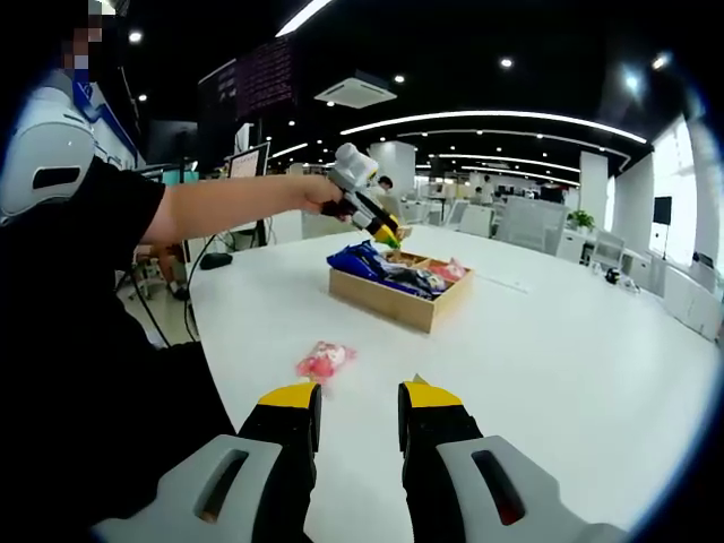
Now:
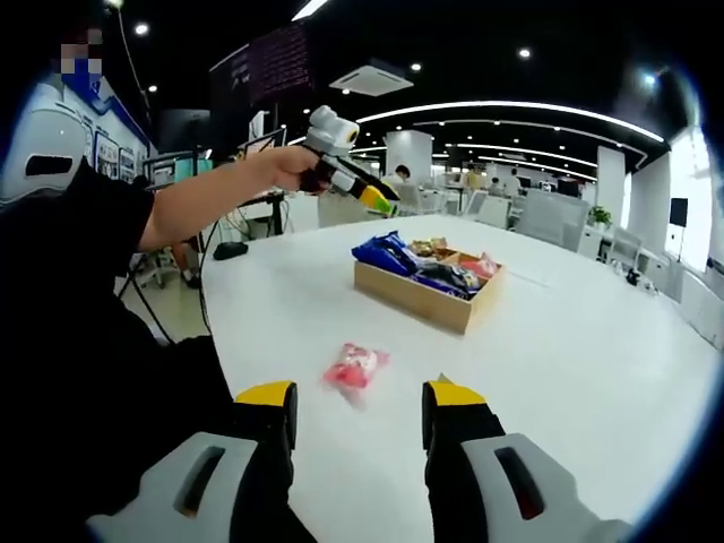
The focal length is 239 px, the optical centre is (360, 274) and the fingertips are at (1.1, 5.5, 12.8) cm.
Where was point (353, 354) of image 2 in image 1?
[323, 349]
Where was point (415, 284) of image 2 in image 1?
[383, 287]
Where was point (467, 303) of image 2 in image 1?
[431, 303]
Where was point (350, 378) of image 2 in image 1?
[319, 369]
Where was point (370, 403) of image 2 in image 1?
[338, 392]
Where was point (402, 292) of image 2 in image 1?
[371, 295]
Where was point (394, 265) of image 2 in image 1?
[365, 271]
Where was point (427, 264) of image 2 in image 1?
[394, 269]
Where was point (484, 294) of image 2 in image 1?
[450, 296]
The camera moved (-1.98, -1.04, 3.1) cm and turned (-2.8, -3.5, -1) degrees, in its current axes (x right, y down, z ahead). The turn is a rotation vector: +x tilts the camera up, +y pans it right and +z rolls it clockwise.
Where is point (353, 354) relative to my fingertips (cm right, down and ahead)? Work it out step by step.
Same point in image 1: (323, 349)
Lens distortion: small
With the camera's turn undone = (323, 349) rotated by (2.8, 3.5, 1) degrees = (337, 335)
Shift in y = 335 − 354 = -19 px
Pixels from centre = 335 − 274 = 61 px
Depth = (focal length × move down − pixels from centre × move ahead) ÷ shift = (239 × (-1.04) − 61 × 3.1) ÷ (-19) = (-248.56 − 189.1) ÷ (-19) = -437.66 ÷ (-19) = 23.0 cm
Right of the camera ≈ -0.6 cm
Down from the camera ≈ 8.1 cm
Offset = (right, down, depth) − fingertips = (-0.6, 8.1, 23.0) − (1.1, 5.5, 12.8) = (-1.7, 2.6, 10.2) cm
Between the fingers? no
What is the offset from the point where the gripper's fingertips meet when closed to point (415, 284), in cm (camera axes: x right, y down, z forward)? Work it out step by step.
Same point in image 1: (383, 287)
Lens distortion: too large to triangulate
Depth by eye ≈ 31.8 cm
Right of the camera ≈ 7.5 cm
Down from the camera ≈ 1.3 cm
Offset = (right, down, depth) − fingertips = (7.5, 1.3, 31.8) − (1.1, 5.5, 12.8) = (6.4, -4.2, 19.0) cm
Between the fingers? no
